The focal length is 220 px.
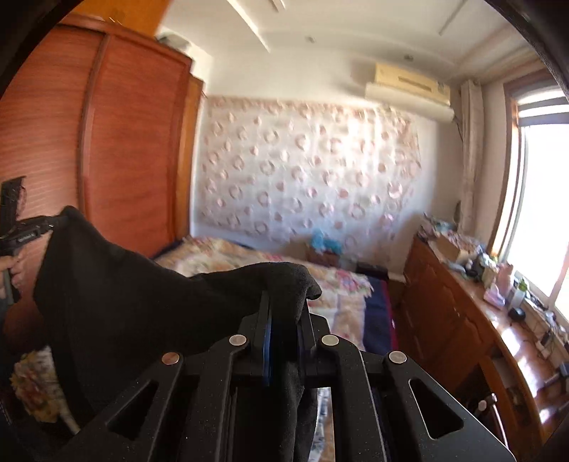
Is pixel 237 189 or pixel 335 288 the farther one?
pixel 237 189

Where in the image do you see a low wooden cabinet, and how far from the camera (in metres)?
[459, 320], 0.997 metres

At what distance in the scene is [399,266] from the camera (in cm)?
211.0

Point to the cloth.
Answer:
(117, 302)

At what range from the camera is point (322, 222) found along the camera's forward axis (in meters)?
2.177

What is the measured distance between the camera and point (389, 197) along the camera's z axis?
194.7 cm

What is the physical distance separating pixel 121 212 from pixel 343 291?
1.351m

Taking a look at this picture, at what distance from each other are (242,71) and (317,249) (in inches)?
82.12

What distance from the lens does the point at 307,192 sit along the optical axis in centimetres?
212.2

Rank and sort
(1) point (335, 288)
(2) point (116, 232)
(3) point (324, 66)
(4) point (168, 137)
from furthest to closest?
(3) point (324, 66) > (1) point (335, 288) > (4) point (168, 137) > (2) point (116, 232)

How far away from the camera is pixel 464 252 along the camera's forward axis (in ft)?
4.215

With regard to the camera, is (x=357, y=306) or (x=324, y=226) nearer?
(x=357, y=306)

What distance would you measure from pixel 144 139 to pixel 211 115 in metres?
1.468

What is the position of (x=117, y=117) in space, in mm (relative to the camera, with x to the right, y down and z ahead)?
(-764, -570, 670)

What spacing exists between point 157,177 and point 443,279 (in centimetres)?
202.5

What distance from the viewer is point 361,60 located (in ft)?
5.096

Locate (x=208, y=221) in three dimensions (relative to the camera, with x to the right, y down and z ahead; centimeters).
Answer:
(-87.6, -23.9, 244.8)

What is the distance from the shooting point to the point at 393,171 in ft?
6.132

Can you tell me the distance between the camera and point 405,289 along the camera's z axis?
1.930m
